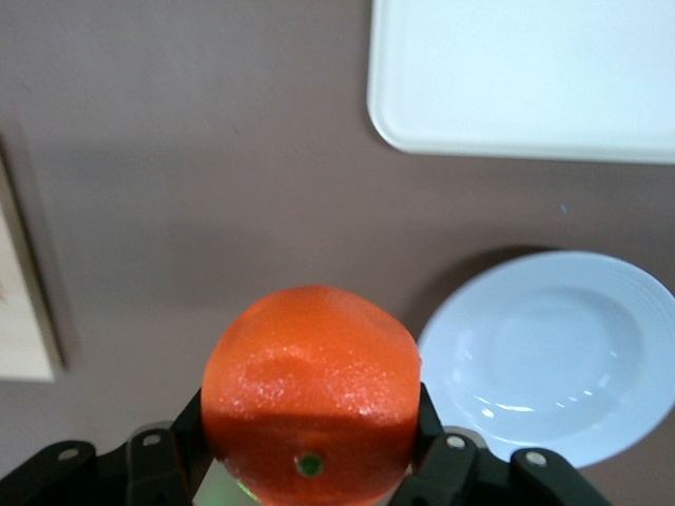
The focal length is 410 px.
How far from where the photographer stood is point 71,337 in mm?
398

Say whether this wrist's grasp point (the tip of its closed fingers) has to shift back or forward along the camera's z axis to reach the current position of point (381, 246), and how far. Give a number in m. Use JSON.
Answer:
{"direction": "forward", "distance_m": 0.178}

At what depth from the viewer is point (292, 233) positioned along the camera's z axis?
34.4cm

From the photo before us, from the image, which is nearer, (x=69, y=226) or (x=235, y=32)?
(x=235, y=32)

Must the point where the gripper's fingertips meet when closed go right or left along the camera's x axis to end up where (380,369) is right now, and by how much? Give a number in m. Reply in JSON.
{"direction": "right", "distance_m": 0.022}

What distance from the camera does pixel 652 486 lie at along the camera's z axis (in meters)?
0.421

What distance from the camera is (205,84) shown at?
30.7 cm

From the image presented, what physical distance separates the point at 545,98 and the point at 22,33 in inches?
15.22

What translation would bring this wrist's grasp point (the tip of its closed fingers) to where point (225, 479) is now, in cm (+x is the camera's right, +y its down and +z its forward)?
(-11.9, 18.5, 28.9)

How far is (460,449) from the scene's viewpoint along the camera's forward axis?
109 millimetres

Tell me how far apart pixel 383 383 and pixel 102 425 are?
0.439 metres

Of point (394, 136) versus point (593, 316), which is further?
point (593, 316)

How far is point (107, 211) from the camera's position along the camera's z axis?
1.142 feet

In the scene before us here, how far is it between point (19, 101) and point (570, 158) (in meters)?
0.429

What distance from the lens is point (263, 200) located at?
335mm

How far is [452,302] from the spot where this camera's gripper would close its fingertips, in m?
0.192

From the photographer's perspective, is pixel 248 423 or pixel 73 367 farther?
pixel 73 367

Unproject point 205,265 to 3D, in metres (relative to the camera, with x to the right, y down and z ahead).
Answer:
(-0.120, 0.007, 0.360)

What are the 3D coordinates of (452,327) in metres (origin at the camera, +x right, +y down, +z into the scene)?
(0.094, 0.059, 0.344)

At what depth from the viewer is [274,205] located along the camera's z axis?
0.336m

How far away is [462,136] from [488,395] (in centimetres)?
23.6

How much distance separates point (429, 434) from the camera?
11.9 cm

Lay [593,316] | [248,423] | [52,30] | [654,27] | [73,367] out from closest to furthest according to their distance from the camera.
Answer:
[248,423], [654,27], [52,30], [593,316], [73,367]

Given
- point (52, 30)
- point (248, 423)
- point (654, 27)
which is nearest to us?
point (248, 423)

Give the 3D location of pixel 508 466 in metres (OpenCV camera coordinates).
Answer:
(0.045, 0.055, 0.107)

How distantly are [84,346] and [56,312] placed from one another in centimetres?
4.2

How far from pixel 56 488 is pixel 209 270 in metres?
0.278
